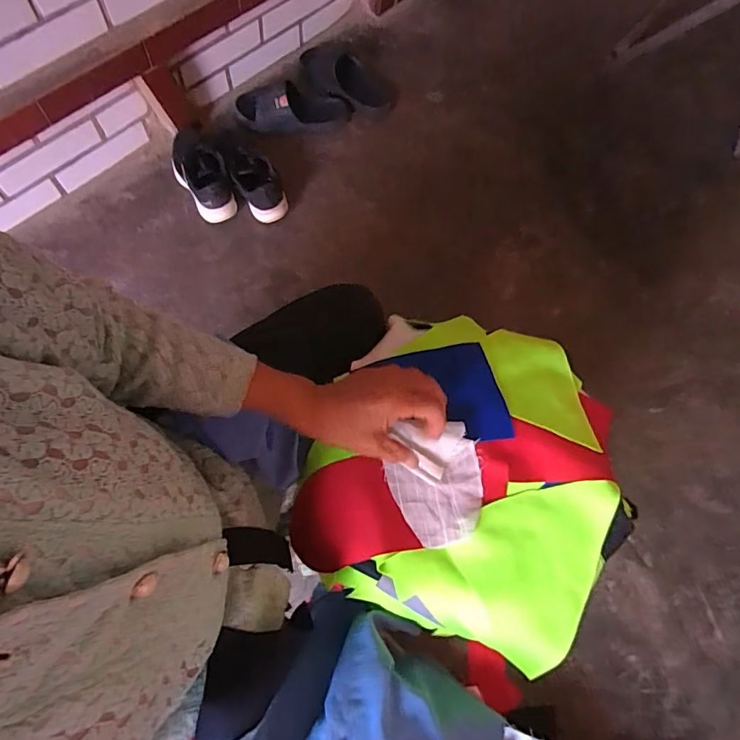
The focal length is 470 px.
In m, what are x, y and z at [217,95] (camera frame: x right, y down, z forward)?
(-0.394, -0.697, 1.140)

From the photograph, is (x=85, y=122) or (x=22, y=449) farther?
(x=85, y=122)

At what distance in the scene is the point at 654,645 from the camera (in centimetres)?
87.9

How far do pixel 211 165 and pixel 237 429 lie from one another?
0.793m

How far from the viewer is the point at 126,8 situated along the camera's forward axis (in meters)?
0.836

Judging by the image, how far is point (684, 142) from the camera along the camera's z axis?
1.261 metres

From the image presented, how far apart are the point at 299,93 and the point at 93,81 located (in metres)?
0.465

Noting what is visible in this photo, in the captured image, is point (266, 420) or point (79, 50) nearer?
point (266, 420)

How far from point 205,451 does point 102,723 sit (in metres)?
0.246

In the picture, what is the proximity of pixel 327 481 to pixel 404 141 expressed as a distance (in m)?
0.965

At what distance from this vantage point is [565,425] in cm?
51.5

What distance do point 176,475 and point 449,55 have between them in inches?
54.21

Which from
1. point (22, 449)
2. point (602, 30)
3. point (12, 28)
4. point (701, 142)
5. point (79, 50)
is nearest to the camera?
point (22, 449)

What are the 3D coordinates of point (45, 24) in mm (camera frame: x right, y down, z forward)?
(-567, -602, 743)

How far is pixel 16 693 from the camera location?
0.184 m

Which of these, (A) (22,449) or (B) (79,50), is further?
(B) (79,50)

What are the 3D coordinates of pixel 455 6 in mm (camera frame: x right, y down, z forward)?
(228, -1036, 1359)

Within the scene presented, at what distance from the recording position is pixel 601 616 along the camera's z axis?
0.881 m

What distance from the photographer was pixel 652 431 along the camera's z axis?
1.006 metres

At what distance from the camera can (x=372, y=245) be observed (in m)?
1.050

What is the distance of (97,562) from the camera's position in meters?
0.229

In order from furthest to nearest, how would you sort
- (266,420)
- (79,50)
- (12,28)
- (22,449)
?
(79,50), (12,28), (266,420), (22,449)

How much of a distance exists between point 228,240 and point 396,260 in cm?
37.2
